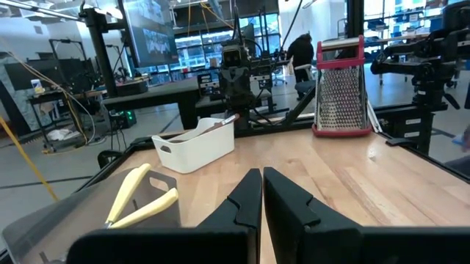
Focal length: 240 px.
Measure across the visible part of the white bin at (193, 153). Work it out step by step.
Physical size: about 20.0 cm
Opposite edges: (160, 158), (233, 132)
Apparent size = sqrt((233 - 160)^2 + (158 - 132)^2) = 77 px
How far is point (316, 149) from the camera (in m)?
0.59
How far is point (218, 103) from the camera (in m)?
1.10
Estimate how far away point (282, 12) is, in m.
3.88
